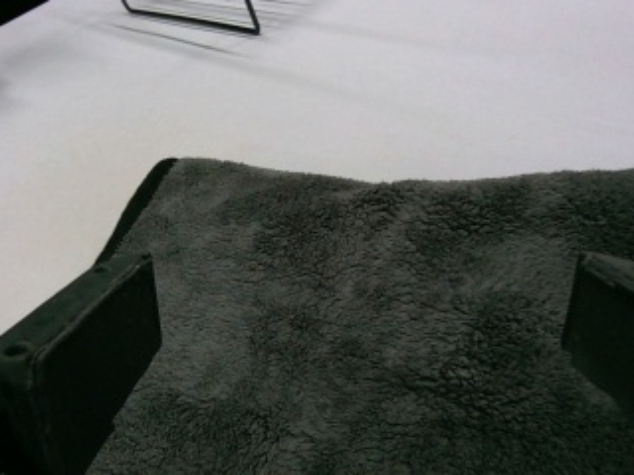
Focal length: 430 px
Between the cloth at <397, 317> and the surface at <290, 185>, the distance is 7 cm.
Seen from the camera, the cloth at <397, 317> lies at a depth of 13 cm.
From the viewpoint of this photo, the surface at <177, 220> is 18 cm away.
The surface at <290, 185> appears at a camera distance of 17 cm.
